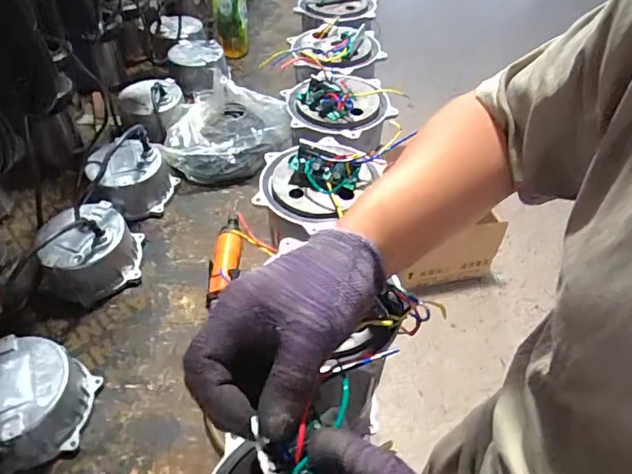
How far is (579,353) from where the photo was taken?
0.928 feet

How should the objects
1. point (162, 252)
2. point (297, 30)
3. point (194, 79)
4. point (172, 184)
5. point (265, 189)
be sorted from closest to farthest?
point (265, 189) < point (162, 252) < point (172, 184) < point (194, 79) < point (297, 30)

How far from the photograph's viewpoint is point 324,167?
1.851 feet

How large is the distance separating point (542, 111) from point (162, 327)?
1.949 feet

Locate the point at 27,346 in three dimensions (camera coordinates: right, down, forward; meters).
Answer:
(-0.371, 0.141, 0.612)

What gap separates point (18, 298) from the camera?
0.764 metres

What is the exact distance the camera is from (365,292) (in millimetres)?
301

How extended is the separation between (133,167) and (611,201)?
2.511ft

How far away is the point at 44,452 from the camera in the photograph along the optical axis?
0.583 meters

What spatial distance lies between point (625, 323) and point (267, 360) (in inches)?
8.18

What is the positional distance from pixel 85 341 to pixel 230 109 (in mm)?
554

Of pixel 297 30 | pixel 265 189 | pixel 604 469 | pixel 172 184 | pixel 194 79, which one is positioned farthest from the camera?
pixel 297 30

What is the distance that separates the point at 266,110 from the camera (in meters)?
0.961

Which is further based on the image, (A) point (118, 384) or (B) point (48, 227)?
(B) point (48, 227)

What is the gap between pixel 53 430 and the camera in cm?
58.7

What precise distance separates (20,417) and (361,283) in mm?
480

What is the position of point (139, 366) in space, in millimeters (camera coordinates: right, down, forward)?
(-251, 185, 678)

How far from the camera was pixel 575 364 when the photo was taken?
28.9 centimetres

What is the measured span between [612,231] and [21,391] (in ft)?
2.061

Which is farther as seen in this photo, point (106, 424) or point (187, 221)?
point (187, 221)

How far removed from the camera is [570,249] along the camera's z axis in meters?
0.318

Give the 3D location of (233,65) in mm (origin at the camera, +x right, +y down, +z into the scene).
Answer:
(-221, -459, 1278)

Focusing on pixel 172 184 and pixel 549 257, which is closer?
pixel 172 184
